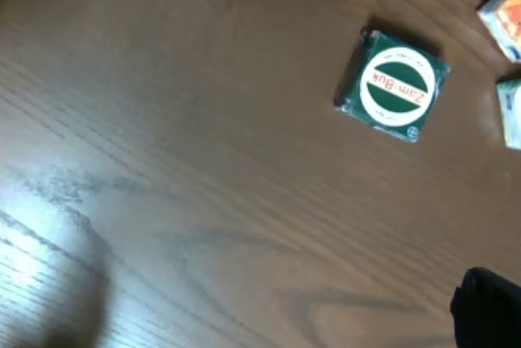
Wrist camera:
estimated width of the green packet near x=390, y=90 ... 64 mm.
